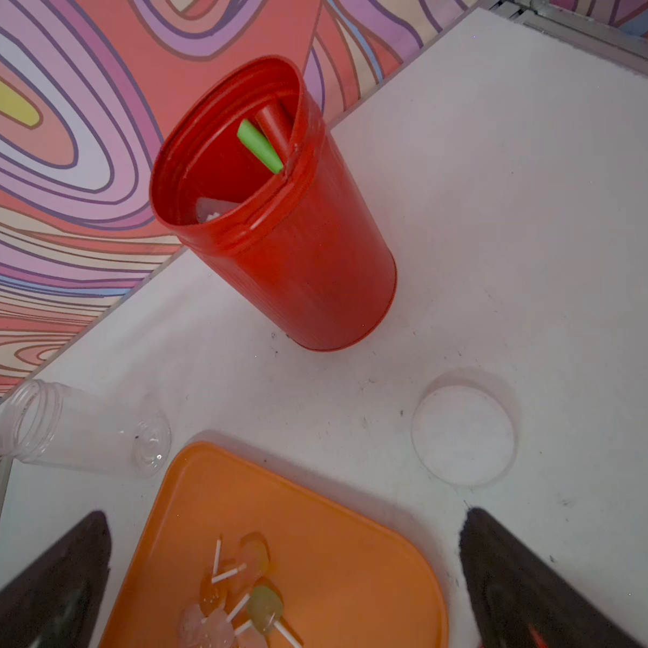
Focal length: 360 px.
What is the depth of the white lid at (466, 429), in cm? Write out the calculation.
Actual size ≈ 5.6 cm
Edges: (440, 478), (489, 389)
Size in the image = √((489 - 440)² + (478 - 389)²) = 102 px
Distance from the camera = focal length × actual size / size in the image = 360 × 5.6 / 102 = 19.8 cm
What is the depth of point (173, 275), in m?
0.447
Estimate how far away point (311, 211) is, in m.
0.188
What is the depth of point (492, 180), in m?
0.281
